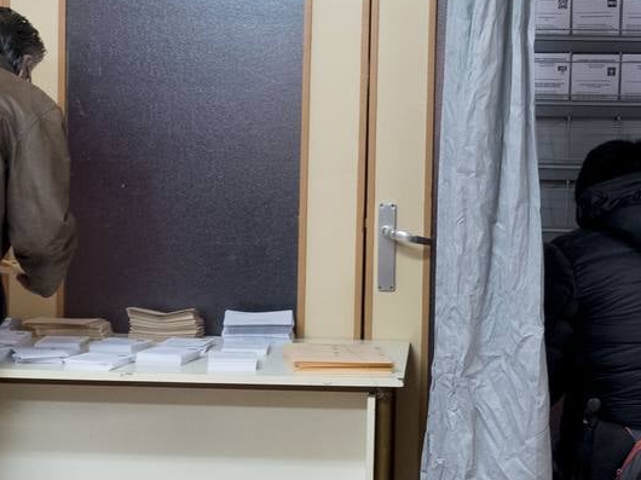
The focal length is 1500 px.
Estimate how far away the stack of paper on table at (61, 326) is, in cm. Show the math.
Edges: (21, 325), (112, 328)
True span ≈ 22.9 cm
Apparent span = √((112 - 21)² + (328 - 325)²) = 91 px
Distance = focal length · true span / apparent span = 1500 · 22.9 / 91 = 377.5 cm
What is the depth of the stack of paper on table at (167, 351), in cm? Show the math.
Edges: (136, 353), (205, 353)
True span ≈ 15.8 cm
Apparent span = 205 - 136 = 69 px
Distance = focal length · true span / apparent span = 1500 · 15.8 / 69 = 343.5 cm
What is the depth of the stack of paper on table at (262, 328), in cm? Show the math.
Edges: (222, 328), (294, 328)
True span ≈ 18.8 cm
Apparent span = 294 - 222 = 72 px
Distance = focal length · true span / apparent span = 1500 · 18.8 / 72 = 391.7 cm
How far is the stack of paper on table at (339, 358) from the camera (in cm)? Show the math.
Edges: (284, 357), (391, 357)
True span ≈ 24.4 cm
Apparent span = 391 - 284 = 107 px
Distance = focal length · true span / apparent span = 1500 · 24.4 / 107 = 342.1 cm
